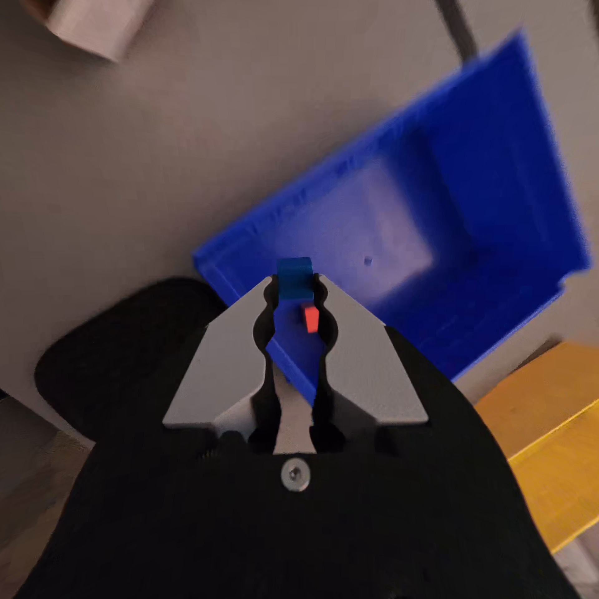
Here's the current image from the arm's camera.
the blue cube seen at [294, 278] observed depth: 14 cm
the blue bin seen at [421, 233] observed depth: 30 cm
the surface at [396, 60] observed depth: 26 cm
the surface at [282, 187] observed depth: 26 cm
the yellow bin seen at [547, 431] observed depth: 31 cm
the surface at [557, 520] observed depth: 38 cm
